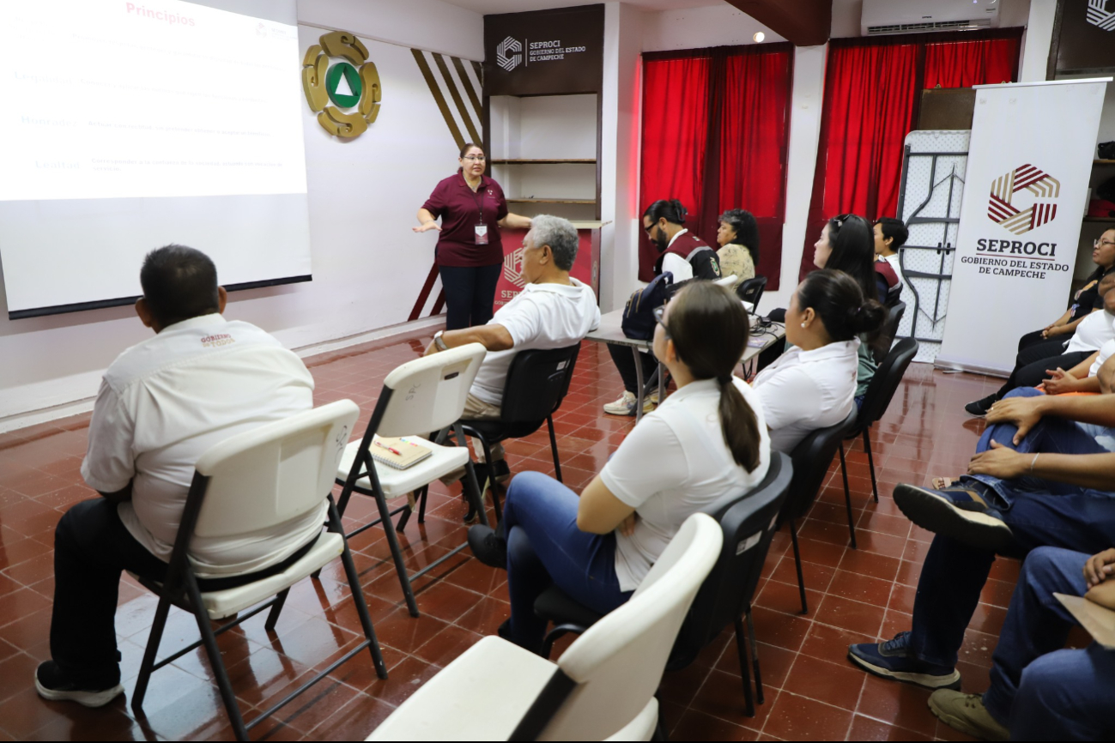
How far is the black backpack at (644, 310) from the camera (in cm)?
377.3
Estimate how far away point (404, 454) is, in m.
2.609
